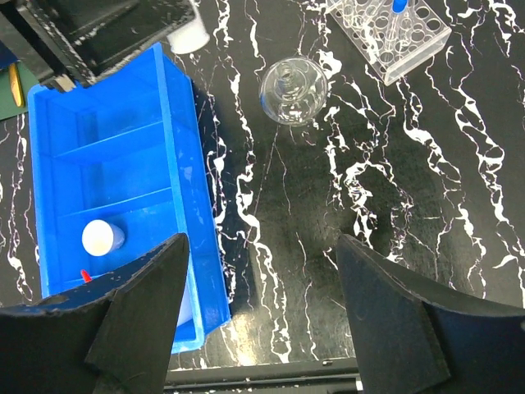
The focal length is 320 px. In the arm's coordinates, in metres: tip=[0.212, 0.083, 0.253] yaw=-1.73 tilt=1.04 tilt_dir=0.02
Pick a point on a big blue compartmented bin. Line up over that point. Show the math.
Big blue compartmented bin: at (117, 151)
Spot straight below the gripper: (324, 245)
Offset right in the image ≈ -0.273 m
Offset up in the image ≈ 0.130 m
Image right, in the arm's axes = (cos(yaw), sin(yaw)) = (cos(-1.73), sin(-1.73)) = (-0.159, -0.987)
Image up, in the arm's axes = (-sin(yaw), cos(yaw)) = (0.987, -0.159)
Move = offset right * image right + offset up * image up = -0.273 * (-0.159, -0.987) + 0.130 * (0.987, -0.159) = (0.172, 0.249) m
Goal = tip + move = (0.212, 0.083) + (0.172, 0.249) = (0.384, 0.332) m
Distance to move = sqrt(0.172^2 + 0.249^2) = 0.303 m
Lined up before moving (within 0.02 m)? 0.303 >= 0.02, so no
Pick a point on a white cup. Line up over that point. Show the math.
White cup: at (102, 237)
Spot straight below the gripper: (324, 245)
Offset right in the image ≈ -0.272 m
Offset up in the image ≈ 0.012 m
Image right, in the arm's axes = (cos(yaw), sin(yaw)) = (cos(-1.73), sin(-1.73)) = (-0.159, -0.987)
Image up, in the arm's axes = (-sin(yaw), cos(yaw)) = (0.987, -0.159)
Move = offset right * image right + offset up * image up = -0.272 * (-0.159, -0.987) + 0.012 * (0.987, -0.159) = (0.055, 0.267) m
Goal = tip + move = (0.212, 0.083) + (0.055, 0.267) = (0.267, 0.350) m
Distance to move = sqrt(0.055^2 + 0.267^2) = 0.273 m
Lined up before moving (within 0.02 m)? 0.273 >= 0.02, so no
